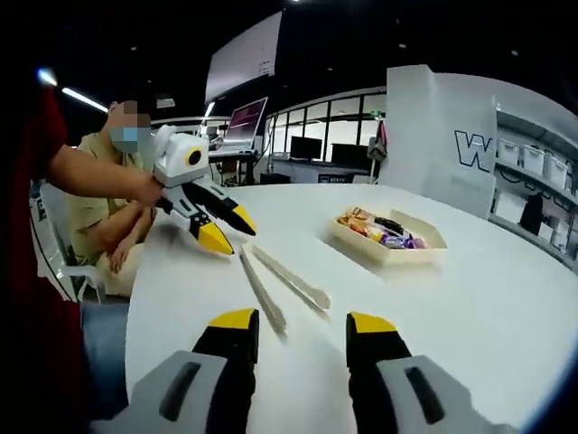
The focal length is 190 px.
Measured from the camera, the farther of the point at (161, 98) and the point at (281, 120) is the point at (281, 120).
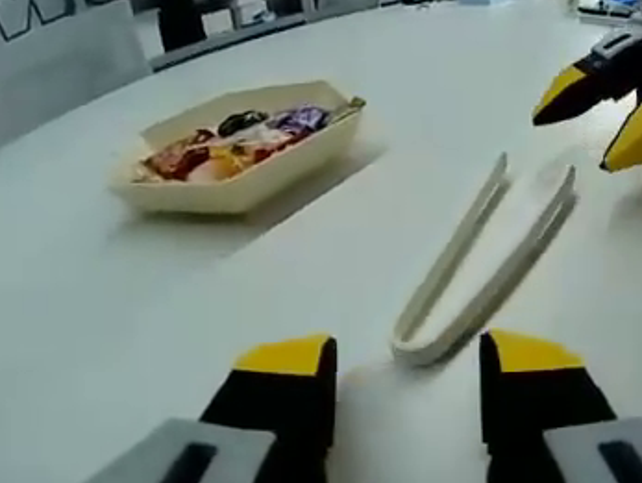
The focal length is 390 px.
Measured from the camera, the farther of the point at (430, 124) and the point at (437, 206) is the point at (430, 124).
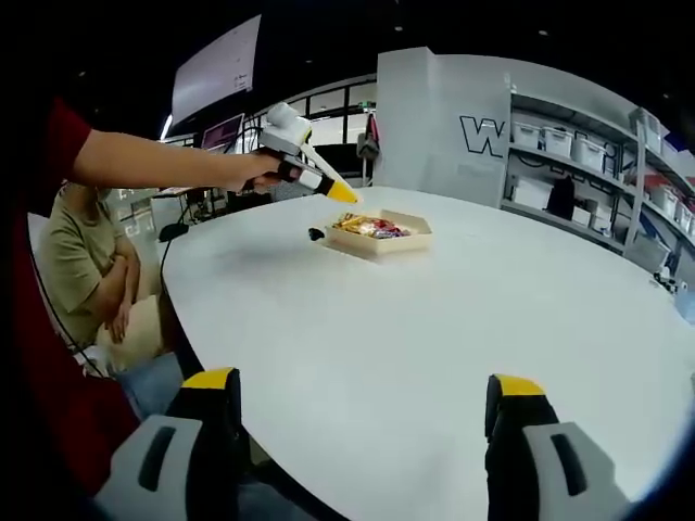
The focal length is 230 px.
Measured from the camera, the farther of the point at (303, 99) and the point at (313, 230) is the point at (303, 99).
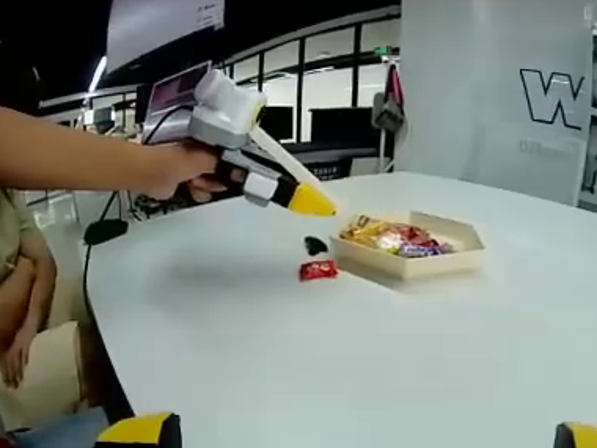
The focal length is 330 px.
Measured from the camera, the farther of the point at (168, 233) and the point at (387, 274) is the point at (168, 233).
